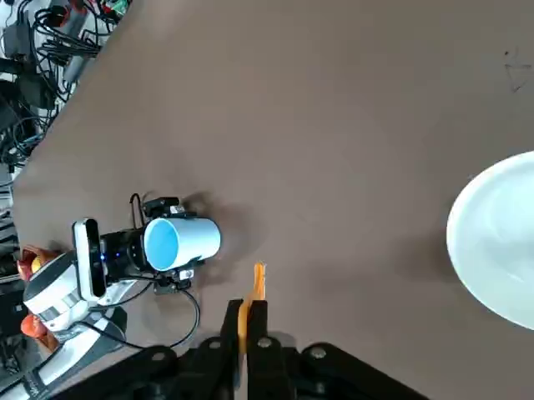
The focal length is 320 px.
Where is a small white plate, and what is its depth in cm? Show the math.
Pixel: (490, 224)
Edges: (490, 167), (490, 308)
Apparent size = 308 - 167 = 141 px
True size: about 10.0 cm
Distance from the camera = focal length * true size / apparent size = 320 * 10.0 / 141 = 22.7 cm
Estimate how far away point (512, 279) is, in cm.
23.8
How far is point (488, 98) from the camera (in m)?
0.26
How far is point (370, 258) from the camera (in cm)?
33.2
